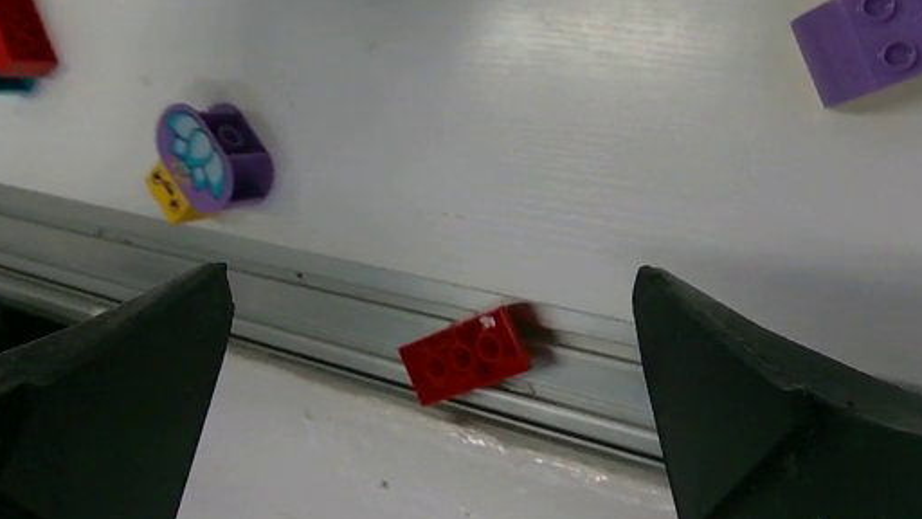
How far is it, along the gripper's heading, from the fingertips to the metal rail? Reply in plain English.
120 mm in the pointing direction.
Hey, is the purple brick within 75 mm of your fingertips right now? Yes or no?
no
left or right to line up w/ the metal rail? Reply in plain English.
Left, judging by the image.
